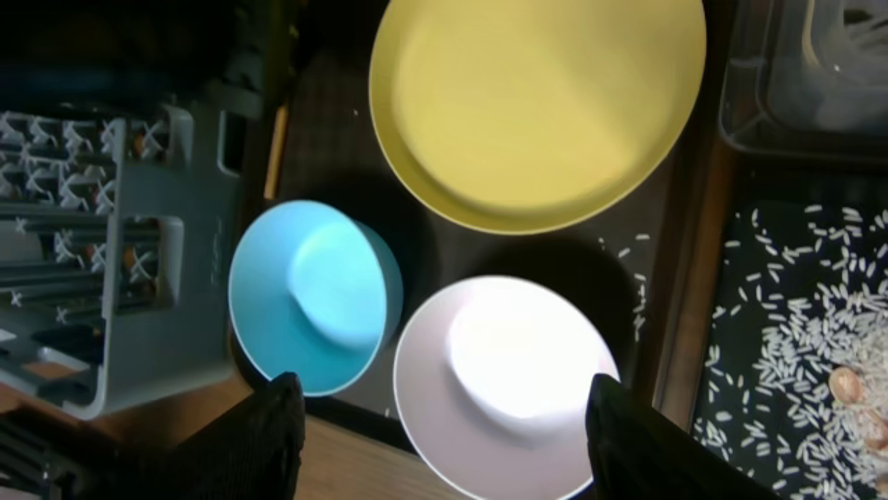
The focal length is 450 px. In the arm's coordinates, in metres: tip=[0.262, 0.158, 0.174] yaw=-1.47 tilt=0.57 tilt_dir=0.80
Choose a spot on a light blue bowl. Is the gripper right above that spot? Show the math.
Light blue bowl: at (315, 286)
Going straight down, the gripper lands at: (554, 310)
Error right in the picture ≈ -0.173 m
Error up in the picture ≈ 0.005 m
Picture right, in the arm's axes = (cos(yaw), sin(yaw)) = (cos(-1.47), sin(-1.47)) = (0.101, -0.995)
Picture up, in the arm's axes = (-sin(yaw), cos(yaw)) = (0.995, 0.101)
Move = error right × picture right + error up × picture up = -0.173 × (0.101, -0.995) + 0.005 × (0.995, 0.101) = (-0.012, 0.173) m
Target = tip + move = (0.262, 0.158) + (-0.012, 0.173) = (0.250, 0.331) m
Distance to move = √((-0.012)² + 0.173²) = 0.173 m
Lined up (within 0.02 m)? 0.173 ≥ 0.02, so no
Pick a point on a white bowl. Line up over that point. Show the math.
White bowl: at (504, 353)
Going straight down, the gripper lands at: (554, 310)
Error right in the picture ≈ -0.032 m
Error up in the picture ≈ -0.030 m
Picture right, in the arm's axes = (cos(yaw), sin(yaw)) = (cos(-1.47), sin(-1.47)) = (0.101, -0.995)
Picture up, in the arm's axes = (-sin(yaw), cos(yaw)) = (0.995, 0.101)
Move = error right × picture right + error up × picture up = -0.032 × (0.101, -0.995) + (-0.030) × (0.995, 0.101) = (-0.033, 0.029) m
Target = tip + move = (0.262, 0.158) + (-0.033, 0.029) = (0.229, 0.187) m
Distance to move = √((-0.033)² + 0.029²) = 0.044 m
Lined up before moving (within 0.02 m)? 0.044 ≥ 0.02, so no
